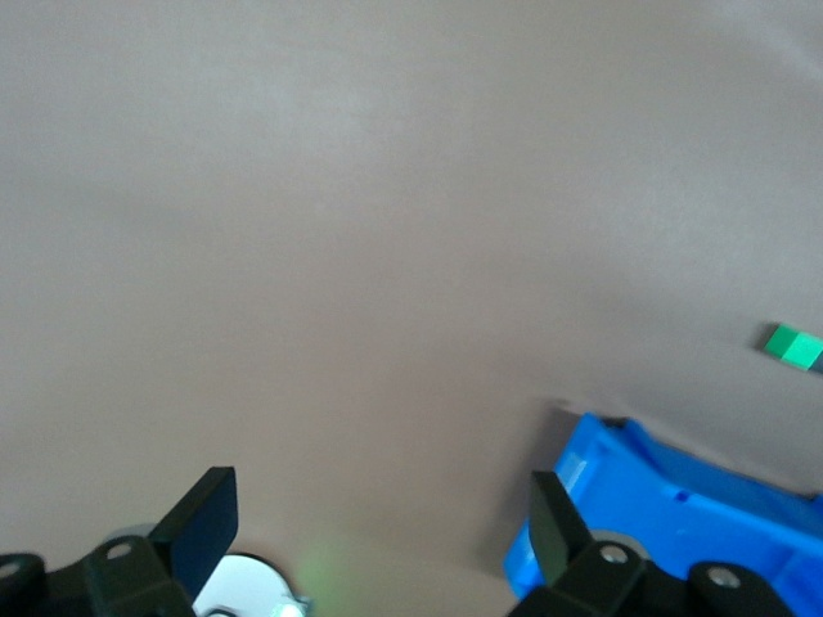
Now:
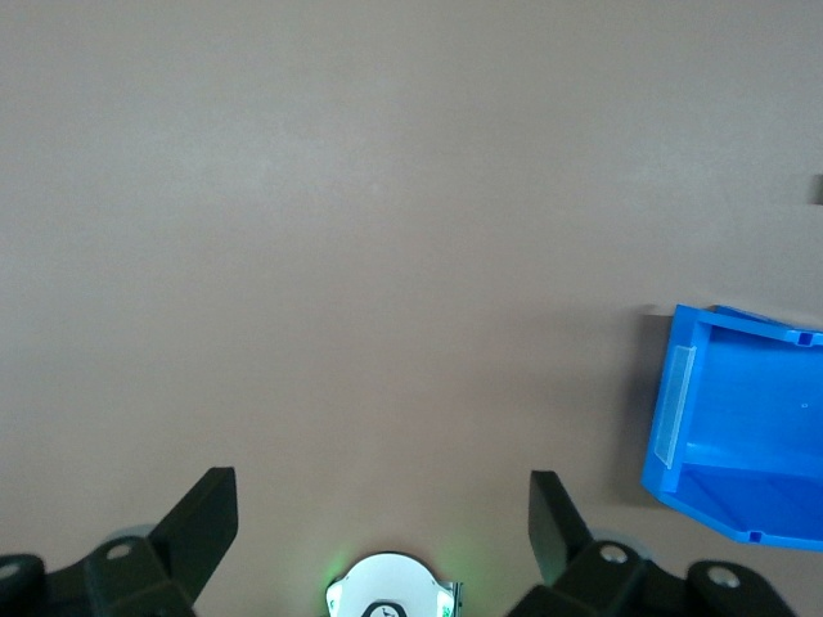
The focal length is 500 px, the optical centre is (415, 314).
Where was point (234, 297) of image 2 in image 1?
[150, 277]
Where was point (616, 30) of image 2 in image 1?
[608, 116]
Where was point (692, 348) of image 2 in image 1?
[583, 462]
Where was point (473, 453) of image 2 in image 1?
[354, 490]
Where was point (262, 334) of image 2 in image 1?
[171, 322]
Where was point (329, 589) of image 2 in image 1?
hidden
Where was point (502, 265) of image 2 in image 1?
[427, 322]
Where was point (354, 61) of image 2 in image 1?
[326, 68]
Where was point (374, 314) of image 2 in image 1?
[288, 333]
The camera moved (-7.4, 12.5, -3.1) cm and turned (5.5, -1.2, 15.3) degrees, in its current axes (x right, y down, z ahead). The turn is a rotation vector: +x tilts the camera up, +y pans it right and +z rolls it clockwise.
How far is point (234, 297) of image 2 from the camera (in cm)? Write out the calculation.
Match in image 1: (150, 277)
Lens distortion: small
With the camera's turn undone = (150, 277) rotated by (-5.5, 1.2, -15.3) degrees = (168, 394)
Disparity in y = 394 - 297 = 97 px
Pixels from centre = 394 - 314 = 80 px
Depth = (focal length * move down - pixels from centre * move ahead) / disparity = (500 * 12.5 - 80 * (-3.1)) / 97 = (6250 - (-248)) / 97 = 6498 / 97 = 67.0 cm
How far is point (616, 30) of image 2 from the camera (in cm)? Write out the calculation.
Match in image 1: (608, 116)
Lens distortion: small
With the camera's turn undone = (608, 116) rotated by (-5.5, 1.2, -15.3) degrees = (561, 125)
Disparity in y = 125 - 30 = 95 px
Pixels from centre = 125 - 314 = -189 px
Depth = (focal length * move down - pixels from centre * move ahead) / disparity = (500 * 12.5 - (-189) * (-3.1)) / 95 = (6250 - 585.9) / 95 = 5664.1 / 95 = 59.6 cm
